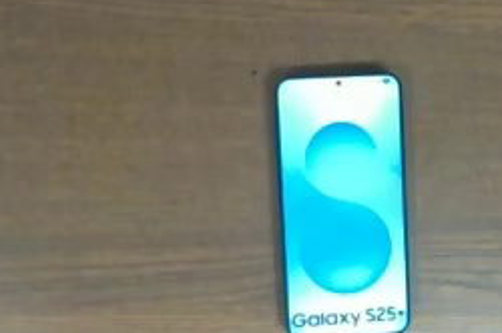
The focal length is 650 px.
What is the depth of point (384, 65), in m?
0.396
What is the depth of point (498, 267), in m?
0.412
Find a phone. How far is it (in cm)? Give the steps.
Pixel: (342, 195)
Edge pixels: (282, 209), (404, 204)
Apparent size = sqrt((404 - 282)^2 + (209 - 204)^2) = 122 px
Physical size ≈ 7.3 cm
Distance = focal length * physical size / apparent size = 650 * 7.3 / 122 = 38.9 cm
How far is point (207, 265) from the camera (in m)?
0.391
